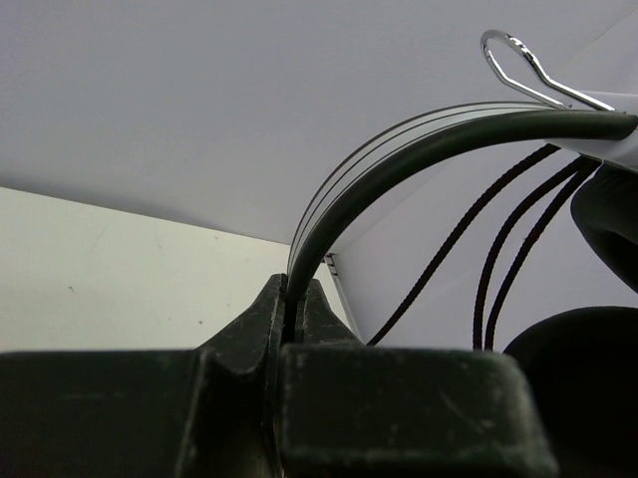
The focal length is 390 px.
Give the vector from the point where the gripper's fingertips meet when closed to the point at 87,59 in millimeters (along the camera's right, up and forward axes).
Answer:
(-273, 244, 330)

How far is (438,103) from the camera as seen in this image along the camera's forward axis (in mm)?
716

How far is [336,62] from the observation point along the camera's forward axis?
0.584 m

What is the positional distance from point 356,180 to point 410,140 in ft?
0.059

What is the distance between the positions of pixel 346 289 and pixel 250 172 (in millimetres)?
461

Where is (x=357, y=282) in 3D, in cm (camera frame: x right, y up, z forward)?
(12.0, -10.4, 103.1)

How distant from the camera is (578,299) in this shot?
672mm

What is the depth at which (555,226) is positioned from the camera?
2.346 feet

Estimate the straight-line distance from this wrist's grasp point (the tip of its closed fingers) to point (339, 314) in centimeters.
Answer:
81.0

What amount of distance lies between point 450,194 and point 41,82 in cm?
76.6

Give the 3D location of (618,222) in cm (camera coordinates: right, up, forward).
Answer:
(9.9, 0.7, 12.5)

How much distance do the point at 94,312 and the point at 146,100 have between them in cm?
31.5

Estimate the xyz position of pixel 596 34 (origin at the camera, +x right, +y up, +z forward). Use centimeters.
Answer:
(50.8, 37.2, 69.1)

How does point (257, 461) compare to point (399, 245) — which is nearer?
point (257, 461)

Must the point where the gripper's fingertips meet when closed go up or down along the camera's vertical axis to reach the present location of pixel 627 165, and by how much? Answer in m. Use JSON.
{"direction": "up", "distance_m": 0.037}

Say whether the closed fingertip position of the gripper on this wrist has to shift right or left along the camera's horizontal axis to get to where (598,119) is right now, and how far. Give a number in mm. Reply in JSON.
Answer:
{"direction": "right", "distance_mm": 78}

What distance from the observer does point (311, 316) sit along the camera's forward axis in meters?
0.103

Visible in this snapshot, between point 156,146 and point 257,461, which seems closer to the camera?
point 257,461

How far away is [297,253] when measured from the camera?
0.118 meters

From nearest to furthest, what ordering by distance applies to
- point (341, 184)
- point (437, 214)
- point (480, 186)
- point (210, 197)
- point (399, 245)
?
point (341, 184) < point (210, 197) < point (480, 186) < point (437, 214) < point (399, 245)

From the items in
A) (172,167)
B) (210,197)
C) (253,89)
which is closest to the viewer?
(253,89)

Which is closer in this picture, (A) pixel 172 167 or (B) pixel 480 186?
(A) pixel 172 167

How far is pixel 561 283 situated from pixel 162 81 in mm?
733

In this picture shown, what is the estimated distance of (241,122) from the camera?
0.628 metres

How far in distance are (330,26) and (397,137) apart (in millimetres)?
499

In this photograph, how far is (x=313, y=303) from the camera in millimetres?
113

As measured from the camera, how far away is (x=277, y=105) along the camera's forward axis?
618 mm
